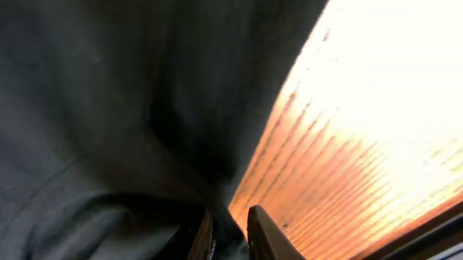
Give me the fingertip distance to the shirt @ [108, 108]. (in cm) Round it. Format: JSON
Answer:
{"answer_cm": 7}
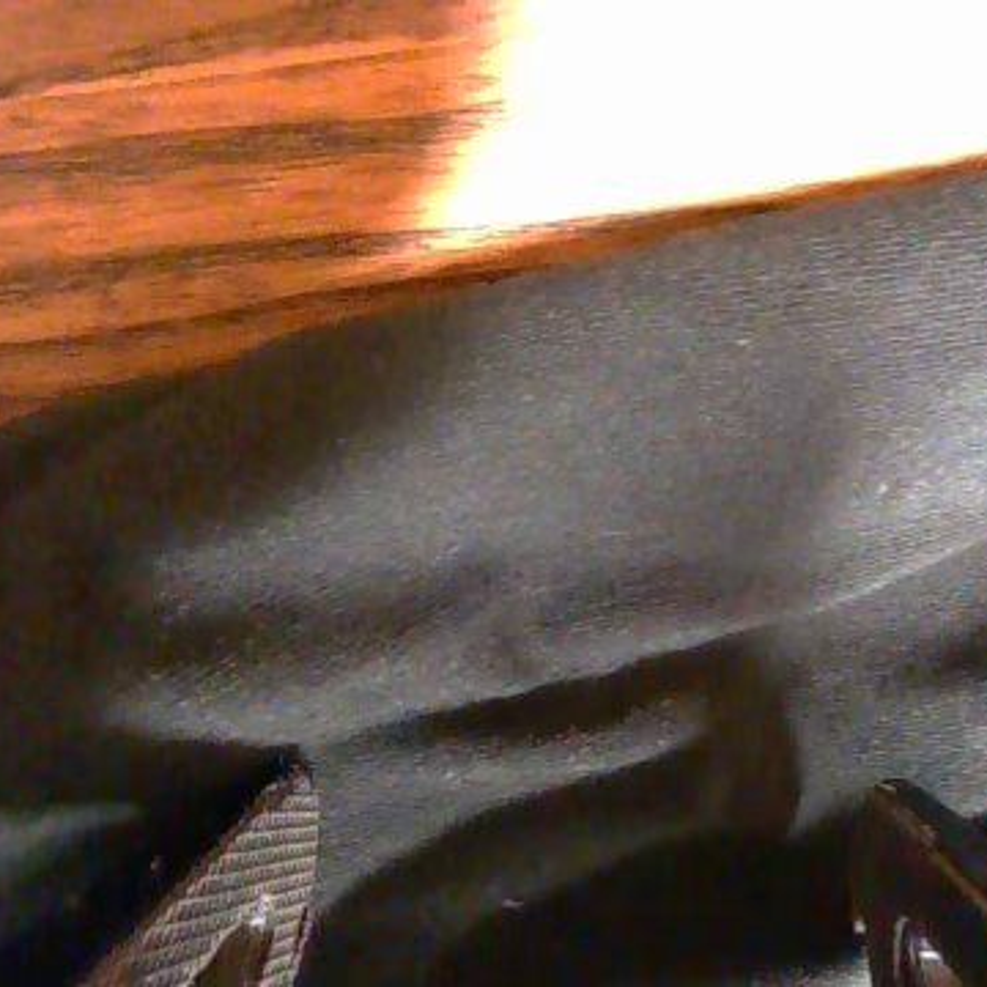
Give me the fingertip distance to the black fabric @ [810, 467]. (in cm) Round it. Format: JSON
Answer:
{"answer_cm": 4}
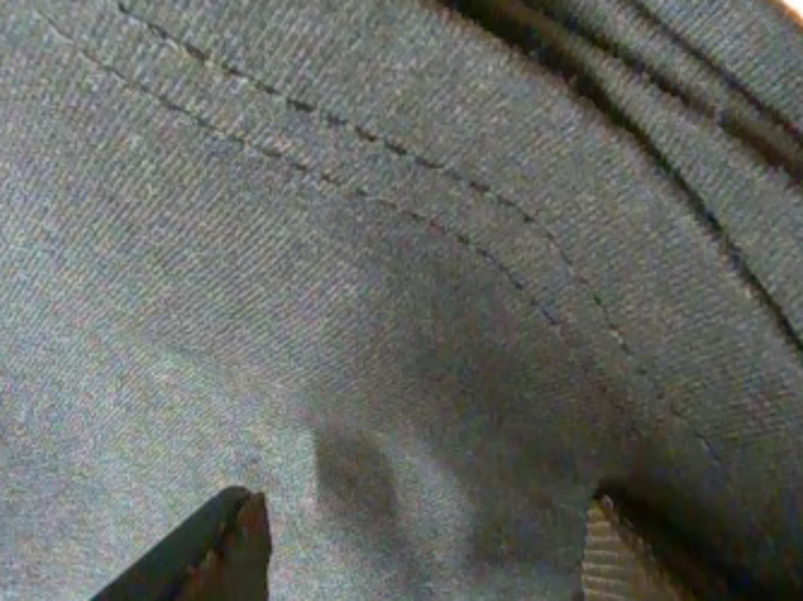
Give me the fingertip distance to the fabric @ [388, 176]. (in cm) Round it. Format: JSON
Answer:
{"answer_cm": 5}
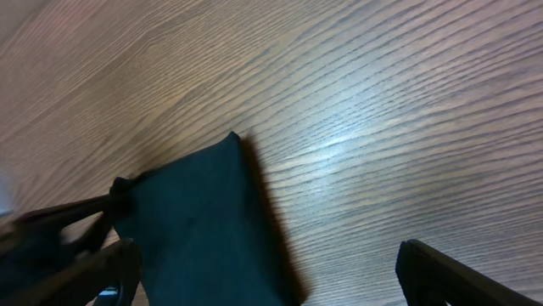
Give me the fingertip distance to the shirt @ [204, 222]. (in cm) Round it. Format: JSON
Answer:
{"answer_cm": 23}
